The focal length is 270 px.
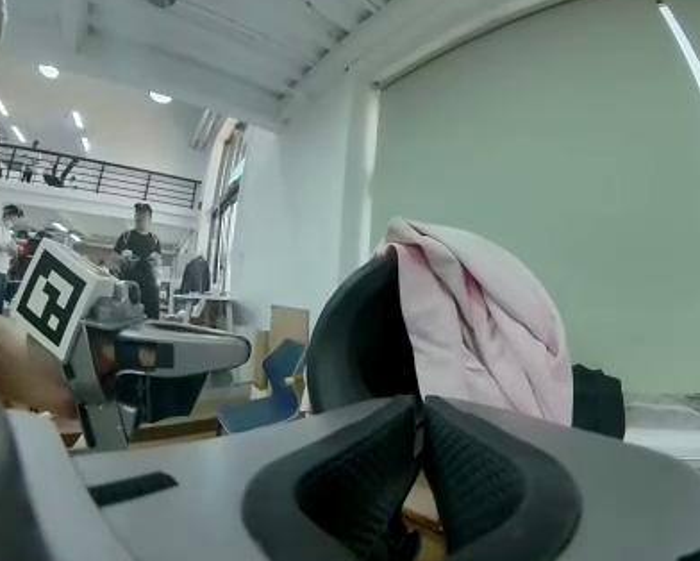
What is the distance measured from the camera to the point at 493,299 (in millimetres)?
250

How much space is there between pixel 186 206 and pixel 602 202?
8096mm

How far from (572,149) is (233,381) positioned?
284.5cm

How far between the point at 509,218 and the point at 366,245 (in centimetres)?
88.0

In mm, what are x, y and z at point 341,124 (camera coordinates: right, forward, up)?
(-91, 1645, 1022)

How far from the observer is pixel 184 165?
21.544 feet

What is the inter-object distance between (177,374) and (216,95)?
2755mm

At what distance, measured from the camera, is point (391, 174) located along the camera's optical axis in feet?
5.056

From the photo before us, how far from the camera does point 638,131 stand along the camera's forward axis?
534 mm

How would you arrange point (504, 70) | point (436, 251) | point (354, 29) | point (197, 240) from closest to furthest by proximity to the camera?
point (436, 251) < point (504, 70) < point (354, 29) < point (197, 240)

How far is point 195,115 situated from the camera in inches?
229.38

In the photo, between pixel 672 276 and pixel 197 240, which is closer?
pixel 672 276

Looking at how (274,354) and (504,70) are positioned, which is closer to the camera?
(504,70)

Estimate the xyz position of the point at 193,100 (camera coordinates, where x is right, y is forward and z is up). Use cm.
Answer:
(-148.1, 208.3, 153.6)

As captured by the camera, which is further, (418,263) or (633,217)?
(633,217)

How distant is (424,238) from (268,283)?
226.9cm

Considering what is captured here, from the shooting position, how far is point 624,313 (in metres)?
0.624

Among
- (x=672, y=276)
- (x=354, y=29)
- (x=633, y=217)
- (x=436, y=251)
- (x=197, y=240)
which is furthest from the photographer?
(x=197, y=240)

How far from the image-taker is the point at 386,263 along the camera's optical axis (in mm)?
265

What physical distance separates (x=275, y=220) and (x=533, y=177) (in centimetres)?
202.1

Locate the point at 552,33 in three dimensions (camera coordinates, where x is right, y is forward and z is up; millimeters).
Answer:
(879, 735, 1185)

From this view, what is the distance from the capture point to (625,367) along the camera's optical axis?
24.01 inches

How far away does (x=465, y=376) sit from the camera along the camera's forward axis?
24.4 centimetres
